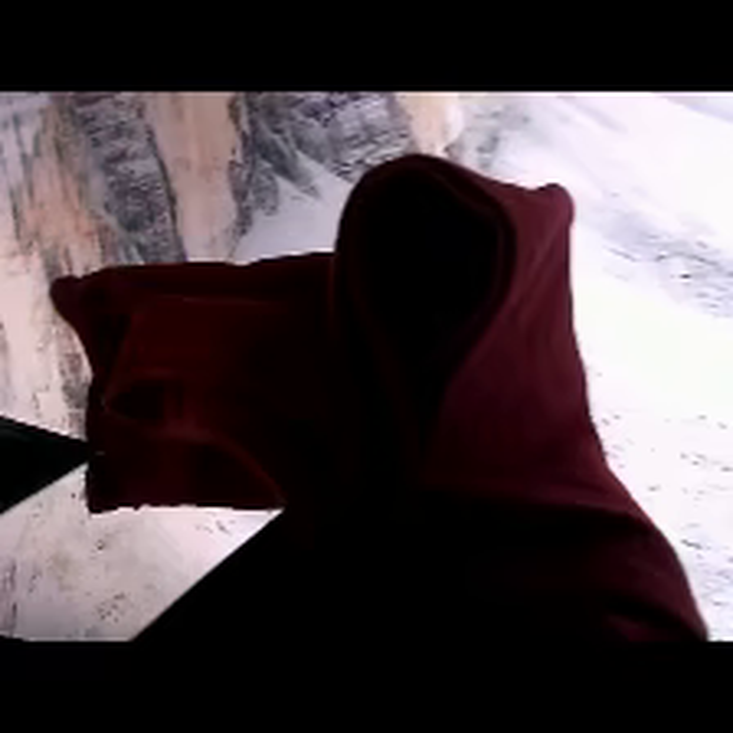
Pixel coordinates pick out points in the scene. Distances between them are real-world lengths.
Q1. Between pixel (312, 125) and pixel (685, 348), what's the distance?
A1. Pixel (685, 348) lies at a distance from pixel (312, 125) of about 246mm.

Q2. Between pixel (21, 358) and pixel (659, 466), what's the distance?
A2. Pixel (659, 466) lies at a distance from pixel (21, 358) of about 481mm.

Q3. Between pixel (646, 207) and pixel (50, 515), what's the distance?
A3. Pixel (50, 515) lies at a distance from pixel (646, 207) of about 505mm.

